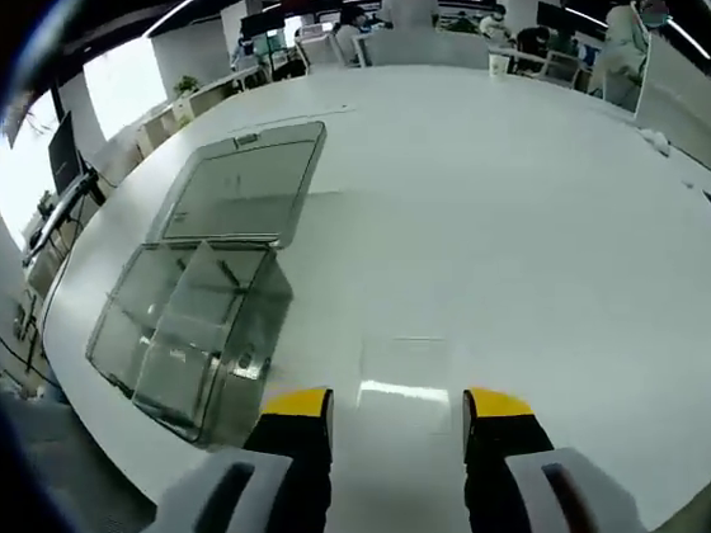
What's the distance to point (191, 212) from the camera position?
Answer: about 20.1 cm
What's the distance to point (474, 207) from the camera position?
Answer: about 21.3 cm
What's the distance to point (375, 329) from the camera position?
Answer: about 15.7 cm
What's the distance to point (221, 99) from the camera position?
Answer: about 329.2 cm
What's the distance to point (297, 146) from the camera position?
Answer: about 19.9 cm
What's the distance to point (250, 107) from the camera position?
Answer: about 65.1 cm
